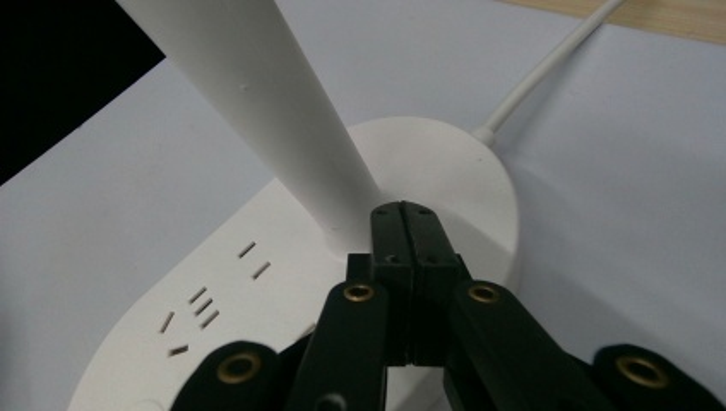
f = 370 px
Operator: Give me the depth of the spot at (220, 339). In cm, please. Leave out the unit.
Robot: 12.3
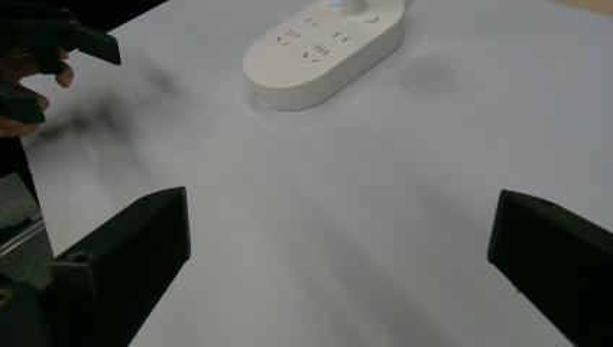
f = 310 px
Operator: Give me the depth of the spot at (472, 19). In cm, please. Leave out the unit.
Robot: 31.4
